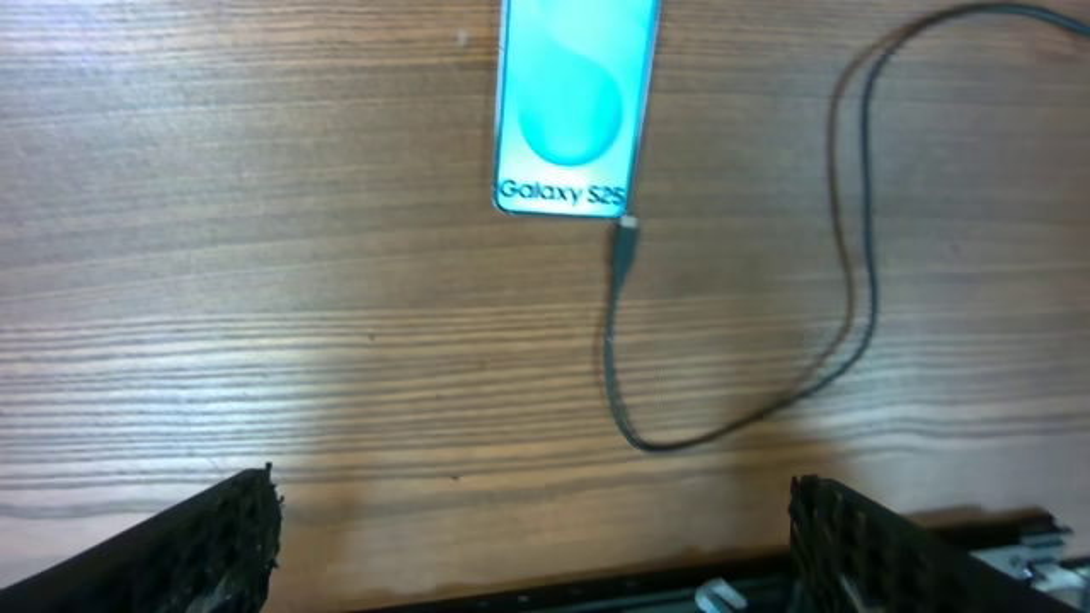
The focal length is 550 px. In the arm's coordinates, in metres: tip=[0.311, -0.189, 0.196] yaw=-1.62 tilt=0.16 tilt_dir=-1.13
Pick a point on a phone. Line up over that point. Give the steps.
Phone: pixel (576, 43)
Where the gripper would land: (488, 223)
Offset right in the image: about 0.042 m
Offset up in the image: about 0.085 m
Image right, in the arm's axes = (cos(yaw), sin(yaw)) = (cos(-1.62), sin(-1.62)) = (-0.049, -0.999)
Image up, in the arm's axes = (-sin(yaw), cos(yaw)) = (0.999, -0.049)
Move = offset right * image right + offset up * image up = 0.042 * (-0.049, -0.999) + 0.085 * (0.999, -0.049) = (0.083, -0.046) m
Target = tip + move = (0.311, -0.189) + (0.083, -0.046) = (0.394, -0.235) m
Length of the move = sqrt(0.083^2 + (-0.046)^2) = 0.095 m
Lined up to begin with (within 0.02 m)? 0.095 >= 0.02, so no
